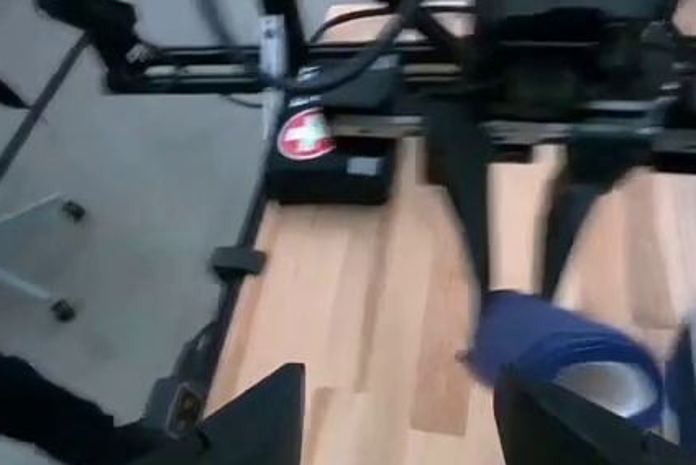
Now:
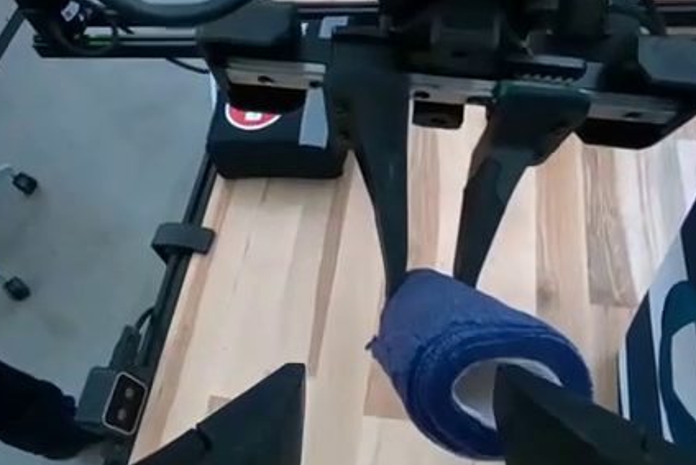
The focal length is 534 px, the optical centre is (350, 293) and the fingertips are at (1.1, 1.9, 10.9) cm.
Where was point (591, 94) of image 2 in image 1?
[655, 131]
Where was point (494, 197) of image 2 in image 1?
[569, 224]
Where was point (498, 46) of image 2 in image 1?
[573, 97]
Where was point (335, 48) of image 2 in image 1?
[426, 103]
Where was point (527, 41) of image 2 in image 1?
[594, 90]
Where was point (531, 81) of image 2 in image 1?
[599, 123]
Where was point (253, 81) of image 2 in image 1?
[354, 133]
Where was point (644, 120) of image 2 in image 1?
out of view
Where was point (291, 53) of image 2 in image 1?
[386, 108]
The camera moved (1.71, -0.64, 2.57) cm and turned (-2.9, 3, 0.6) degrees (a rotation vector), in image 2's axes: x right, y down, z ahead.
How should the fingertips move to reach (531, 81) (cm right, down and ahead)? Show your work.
Same point in image 1: (599, 123)
Lens distortion: too large to triangulate
Depth ≈ 19.7 cm
Right of the camera = (x - centre x) × depth / focal length = (531 - 350) × 19.7 / 534 = 6.7 cm
Down from the camera = (y - centre y) × depth / focal length = (81 - 293) × 19.7 / 534 = -7.8 cm
From the fingertips = (right, down, depth) - fingertips = (6.7, -7.8, 19.7) - (1.1, 1.9, 10.9) = (5.6, -9.7, 8.8) cm
Between the fingers? no
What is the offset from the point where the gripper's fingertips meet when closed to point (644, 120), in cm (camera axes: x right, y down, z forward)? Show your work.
Same point in image 1: out of view, so can't triangulate
Depth ≈ 20.8 cm
Right of the camera ≈ 11.6 cm
Down from the camera ≈ -6.8 cm
From the fingertips = (right, down, depth) - fingertips = (11.6, -6.8, 20.8) - (1.1, 1.9, 10.9) = (10.5, -8.7, 9.9) cm
Between the fingers? no
